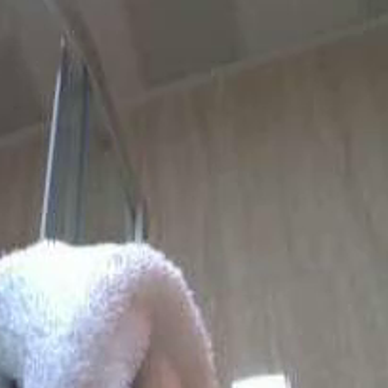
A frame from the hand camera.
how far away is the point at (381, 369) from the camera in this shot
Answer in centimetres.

Estimated at 138.2 centimetres.

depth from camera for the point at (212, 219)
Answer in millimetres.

Depth: 1660 millimetres.

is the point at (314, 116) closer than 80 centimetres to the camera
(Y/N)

N

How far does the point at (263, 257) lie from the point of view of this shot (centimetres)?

It's about 157.1 centimetres away.

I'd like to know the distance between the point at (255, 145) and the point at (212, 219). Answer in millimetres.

My estimate is 213 millimetres.

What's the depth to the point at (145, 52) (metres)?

1.862 metres or so.

